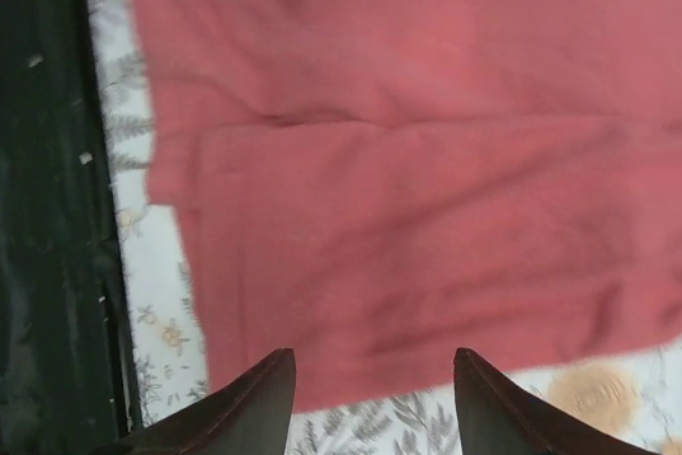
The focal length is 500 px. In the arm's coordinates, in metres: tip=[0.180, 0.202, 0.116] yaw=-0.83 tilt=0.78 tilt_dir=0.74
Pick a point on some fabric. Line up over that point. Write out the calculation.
Fabric: at (407, 176)
Going straight down, the gripper lands at: (375, 316)
Error right in the picture ≈ 0.015 m
Error up in the picture ≈ 0.068 m
Picture right, in the arm's axes = (cos(yaw), sin(yaw)) = (cos(-0.83), sin(-0.83)) = (0.675, -0.738)
Picture up, in the arm's axes = (-sin(yaw), cos(yaw)) = (0.738, 0.675)
Move = error right × picture right + error up × picture up = 0.015 × (0.675, -0.738) + 0.068 × (0.738, 0.675) = (0.060, 0.035) m
Goal = tip + move = (0.180, 0.202) + (0.060, 0.035) = (0.240, 0.237) m
Distance to move = √(0.060² + 0.035²) = 0.069 m
Lined up to begin with (within 0.02 m)? 0.069 ≥ 0.02, so no
